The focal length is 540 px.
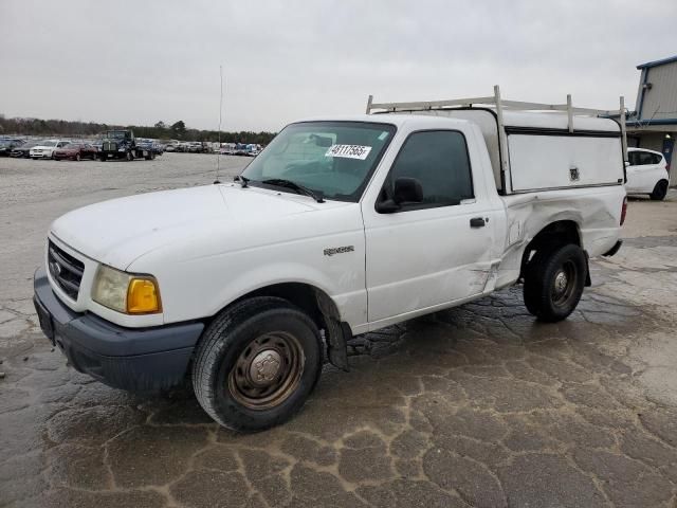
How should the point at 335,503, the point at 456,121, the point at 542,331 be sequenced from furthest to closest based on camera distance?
the point at 542,331
the point at 456,121
the point at 335,503

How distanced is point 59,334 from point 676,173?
25584 millimetres

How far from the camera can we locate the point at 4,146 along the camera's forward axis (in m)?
40.7

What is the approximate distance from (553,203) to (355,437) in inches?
111

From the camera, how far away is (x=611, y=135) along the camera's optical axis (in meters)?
5.30

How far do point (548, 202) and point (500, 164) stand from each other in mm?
700

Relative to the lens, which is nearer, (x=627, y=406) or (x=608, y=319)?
(x=627, y=406)

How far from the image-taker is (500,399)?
3.72 m

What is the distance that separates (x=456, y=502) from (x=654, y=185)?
58.9ft

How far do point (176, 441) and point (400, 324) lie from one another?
8.49ft

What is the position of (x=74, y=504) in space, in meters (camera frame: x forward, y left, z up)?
(2.55, 1.26, -1.19)

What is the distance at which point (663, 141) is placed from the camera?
22328 mm

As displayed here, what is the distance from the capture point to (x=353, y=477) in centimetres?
283

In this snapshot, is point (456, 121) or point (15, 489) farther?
point (456, 121)

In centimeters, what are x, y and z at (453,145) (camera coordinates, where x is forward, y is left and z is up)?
(406, -87, 82)

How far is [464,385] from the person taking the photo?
3.91 metres

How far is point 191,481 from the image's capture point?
276 cm

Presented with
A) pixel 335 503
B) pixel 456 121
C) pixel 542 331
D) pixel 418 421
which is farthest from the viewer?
pixel 542 331

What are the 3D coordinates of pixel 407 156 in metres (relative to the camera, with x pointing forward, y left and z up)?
(3.73, -0.48, 0.68)

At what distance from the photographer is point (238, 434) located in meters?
3.20

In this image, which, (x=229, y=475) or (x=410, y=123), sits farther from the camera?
(x=410, y=123)

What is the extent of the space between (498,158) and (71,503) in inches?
145

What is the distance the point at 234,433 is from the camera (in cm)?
321
